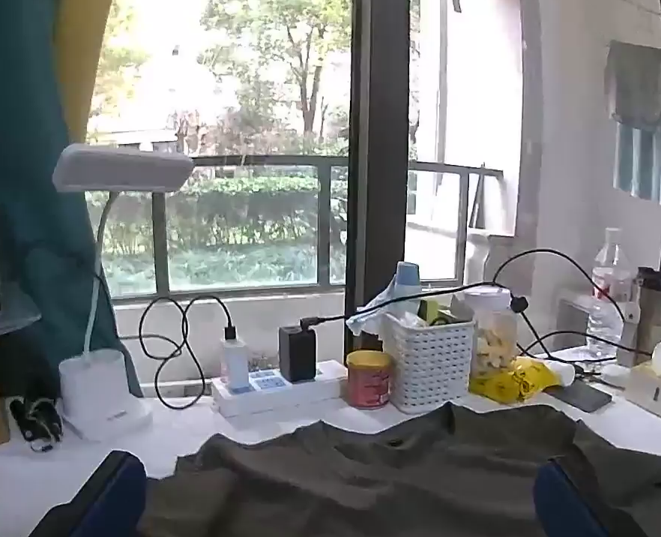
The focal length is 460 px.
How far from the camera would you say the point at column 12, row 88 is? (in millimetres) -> 397 mm from the camera.
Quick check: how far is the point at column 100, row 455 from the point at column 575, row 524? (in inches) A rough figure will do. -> Roughly 19 in in a straight line.
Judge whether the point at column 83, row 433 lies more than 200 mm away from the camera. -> yes
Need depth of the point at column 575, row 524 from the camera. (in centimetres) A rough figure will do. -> I'd say 7 cm.
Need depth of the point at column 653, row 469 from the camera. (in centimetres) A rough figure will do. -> I'd say 35 cm.
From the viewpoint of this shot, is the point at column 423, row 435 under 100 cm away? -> yes
